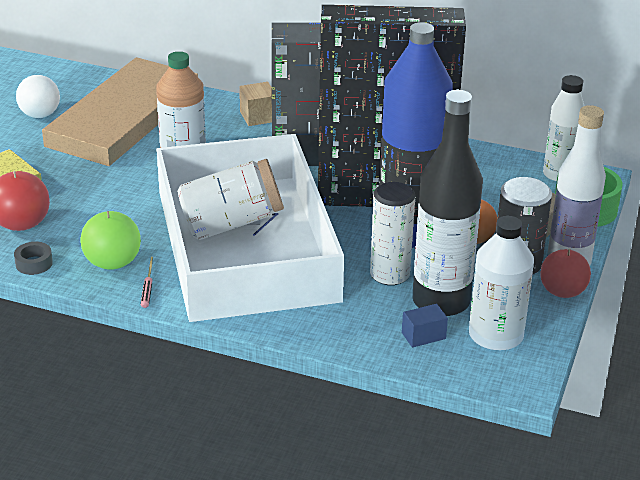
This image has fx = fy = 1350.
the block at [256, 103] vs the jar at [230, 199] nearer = jar
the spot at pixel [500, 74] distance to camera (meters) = 2.2
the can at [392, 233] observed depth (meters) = 1.7
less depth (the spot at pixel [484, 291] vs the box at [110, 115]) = spot at pixel [484, 291]
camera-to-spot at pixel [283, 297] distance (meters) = 1.7
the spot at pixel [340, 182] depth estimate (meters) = 1.9
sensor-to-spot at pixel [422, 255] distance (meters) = 1.7
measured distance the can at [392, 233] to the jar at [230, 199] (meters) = 0.2
